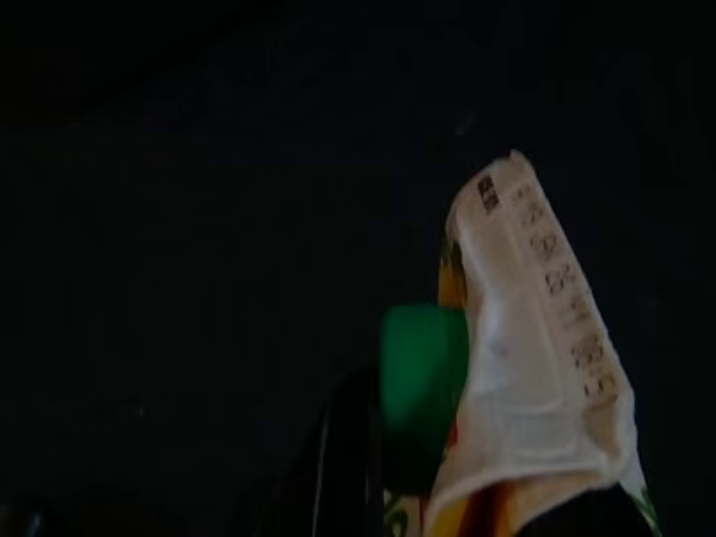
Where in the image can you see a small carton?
[539, 338]

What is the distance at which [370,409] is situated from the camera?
9.1 centimetres

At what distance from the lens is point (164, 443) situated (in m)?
0.641

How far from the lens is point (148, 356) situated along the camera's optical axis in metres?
0.658

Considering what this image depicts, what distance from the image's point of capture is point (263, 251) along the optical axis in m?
0.684

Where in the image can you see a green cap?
(421, 367)

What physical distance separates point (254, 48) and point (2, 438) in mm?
447

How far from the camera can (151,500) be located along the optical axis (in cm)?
63.1

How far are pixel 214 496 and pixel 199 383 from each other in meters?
0.098

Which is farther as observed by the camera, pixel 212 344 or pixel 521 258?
pixel 212 344

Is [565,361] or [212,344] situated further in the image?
[212,344]

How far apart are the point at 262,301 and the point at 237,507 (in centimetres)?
18.1

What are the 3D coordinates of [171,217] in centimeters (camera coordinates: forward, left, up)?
(69.1, 17.8, 4.9)

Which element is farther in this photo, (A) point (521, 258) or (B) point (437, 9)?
(B) point (437, 9)

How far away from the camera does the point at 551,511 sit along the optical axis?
69mm

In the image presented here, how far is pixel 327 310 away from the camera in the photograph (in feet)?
2.201

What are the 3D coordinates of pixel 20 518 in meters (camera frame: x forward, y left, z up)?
(0.622, 0.286, -0.211)

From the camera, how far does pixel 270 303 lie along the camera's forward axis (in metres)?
0.671

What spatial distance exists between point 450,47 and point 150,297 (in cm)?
40.6
